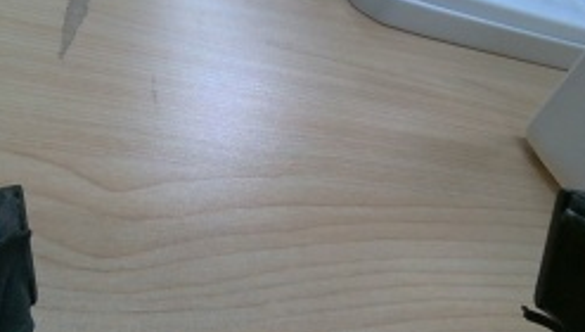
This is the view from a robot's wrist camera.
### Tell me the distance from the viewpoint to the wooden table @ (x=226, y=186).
I'd say 171 mm.

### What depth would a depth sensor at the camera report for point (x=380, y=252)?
175 mm or so.

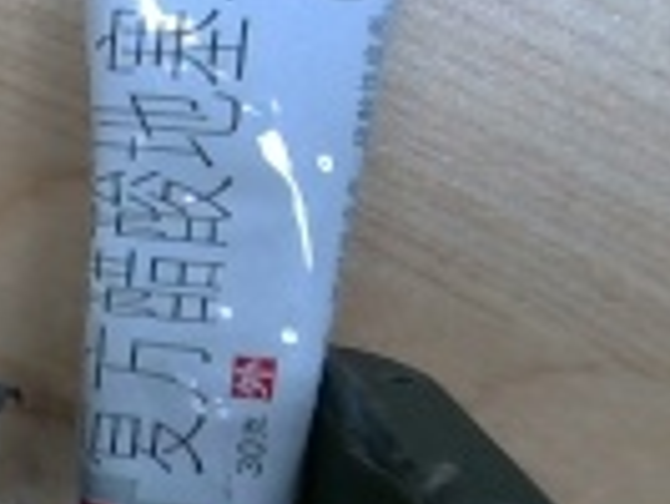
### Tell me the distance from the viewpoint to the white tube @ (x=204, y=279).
I'd say 79 mm.

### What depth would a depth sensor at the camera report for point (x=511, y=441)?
119 mm or so.

